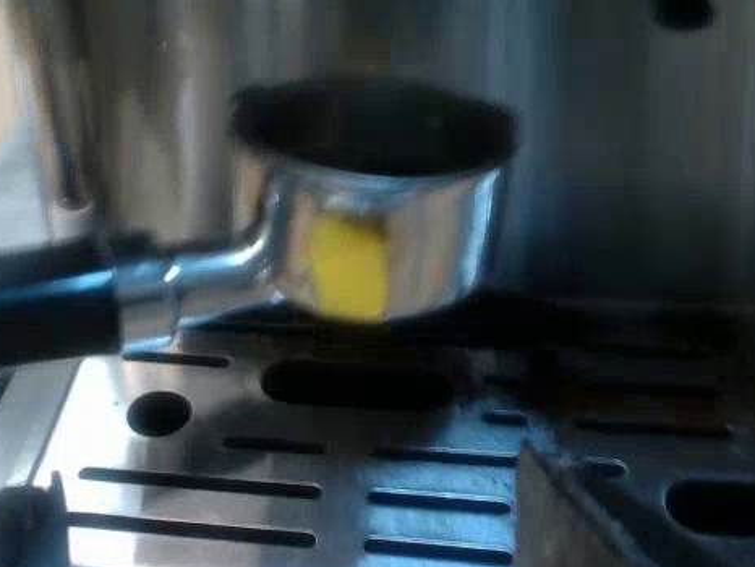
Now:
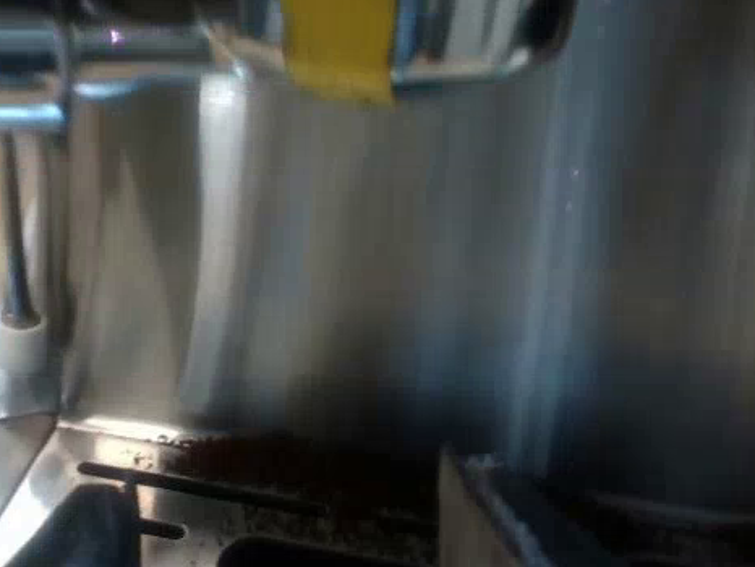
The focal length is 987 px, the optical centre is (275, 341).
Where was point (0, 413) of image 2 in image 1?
hidden
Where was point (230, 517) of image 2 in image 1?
[265, 346]
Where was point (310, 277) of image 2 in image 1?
hidden
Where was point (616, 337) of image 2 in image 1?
[565, 165]
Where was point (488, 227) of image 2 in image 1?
[455, 83]
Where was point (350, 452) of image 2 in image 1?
hidden
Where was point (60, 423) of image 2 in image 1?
hidden
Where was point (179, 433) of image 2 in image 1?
hidden
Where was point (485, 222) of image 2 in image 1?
[452, 79]
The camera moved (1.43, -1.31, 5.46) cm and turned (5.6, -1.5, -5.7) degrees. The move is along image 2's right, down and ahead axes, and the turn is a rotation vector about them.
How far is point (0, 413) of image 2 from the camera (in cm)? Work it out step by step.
Match in image 1: hidden, so can't triangulate
Depth by eye ~ 29.0 cm
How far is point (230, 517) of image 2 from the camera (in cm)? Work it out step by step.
Match in image 1: (265, 346)
Lens distortion: small
Without the rotation = (265, 346) rotated by (-5.6, 1.5, 5.7) degrees = (286, 443)
Disparity in y = 443 - 517 = -74 px
Pixels from centre = 443 - 341 = 102 px
Depth = (focal length * move down - pixels from centre * move ahead) / disparity = (987 * (-1.31) - 102 * 5.46) / (-74) = (-1292.97 - 556.92) / (-74) = -1849.89 / (-74) = 25.0 cm
